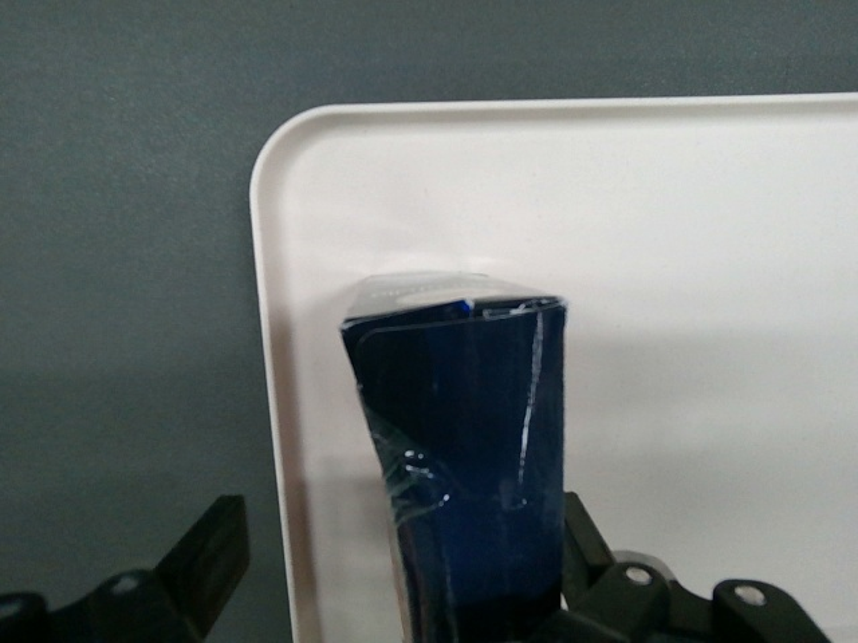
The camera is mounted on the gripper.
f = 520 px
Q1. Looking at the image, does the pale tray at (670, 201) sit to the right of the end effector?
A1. Yep.

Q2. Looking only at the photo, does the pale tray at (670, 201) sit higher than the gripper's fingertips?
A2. Yep.

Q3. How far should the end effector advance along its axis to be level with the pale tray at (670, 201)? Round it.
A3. About 5 centimetres.

